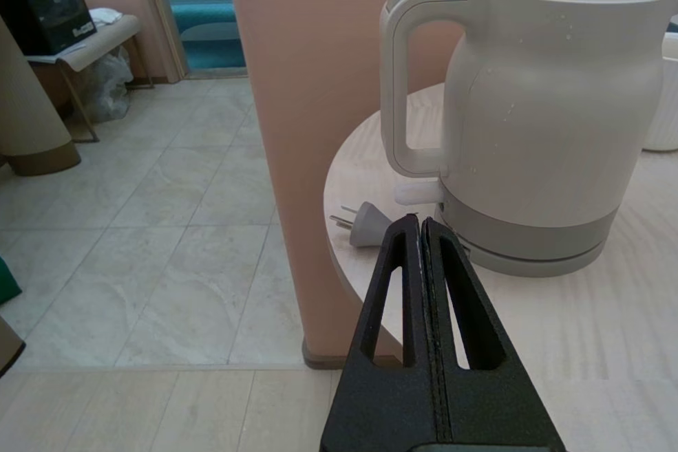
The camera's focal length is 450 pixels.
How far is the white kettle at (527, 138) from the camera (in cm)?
29.4
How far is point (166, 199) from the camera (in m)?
1.806
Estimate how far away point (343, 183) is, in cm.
44.2
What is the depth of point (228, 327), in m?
1.300
